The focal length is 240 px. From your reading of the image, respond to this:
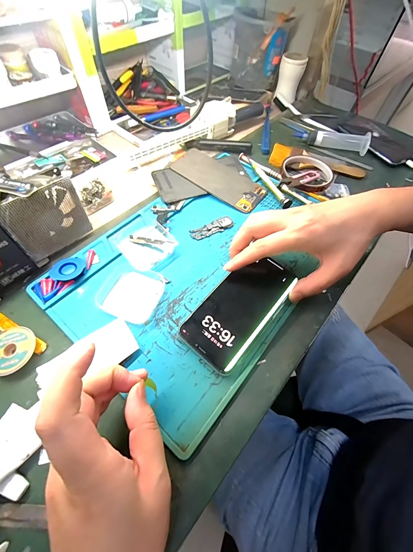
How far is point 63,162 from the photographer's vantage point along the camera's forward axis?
0.41m

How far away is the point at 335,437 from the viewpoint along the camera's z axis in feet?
1.23

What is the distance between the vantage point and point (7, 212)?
233 mm

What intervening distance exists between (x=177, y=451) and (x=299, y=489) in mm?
297

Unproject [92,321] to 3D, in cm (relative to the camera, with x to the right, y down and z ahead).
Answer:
(-12.3, 4.9, 25.9)

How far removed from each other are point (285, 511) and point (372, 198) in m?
0.44

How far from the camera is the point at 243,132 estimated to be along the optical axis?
1.626 ft

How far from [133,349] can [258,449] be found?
0.32m

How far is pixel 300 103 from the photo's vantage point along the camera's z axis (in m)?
0.56

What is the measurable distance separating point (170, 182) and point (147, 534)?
375 millimetres

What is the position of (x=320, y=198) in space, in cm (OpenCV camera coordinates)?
(17.9, -12.2, 37.9)

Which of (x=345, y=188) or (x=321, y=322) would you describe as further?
(x=345, y=188)

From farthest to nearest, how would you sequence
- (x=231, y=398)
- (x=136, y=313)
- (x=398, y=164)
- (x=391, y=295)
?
(x=391, y=295) > (x=398, y=164) > (x=136, y=313) > (x=231, y=398)

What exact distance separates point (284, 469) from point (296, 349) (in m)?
0.27

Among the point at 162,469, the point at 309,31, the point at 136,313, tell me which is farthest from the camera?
the point at 309,31

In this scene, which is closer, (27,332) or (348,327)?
(27,332)

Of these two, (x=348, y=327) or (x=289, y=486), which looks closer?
(x=289, y=486)

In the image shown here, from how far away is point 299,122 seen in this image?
1.676 ft

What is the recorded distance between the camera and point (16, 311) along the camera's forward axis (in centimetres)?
26.3

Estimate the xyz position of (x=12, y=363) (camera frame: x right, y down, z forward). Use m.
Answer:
(-0.182, 0.082, 0.226)

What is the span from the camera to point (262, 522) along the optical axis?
13.64 inches

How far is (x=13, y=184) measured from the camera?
9.22 inches

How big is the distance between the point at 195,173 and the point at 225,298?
0.23 m
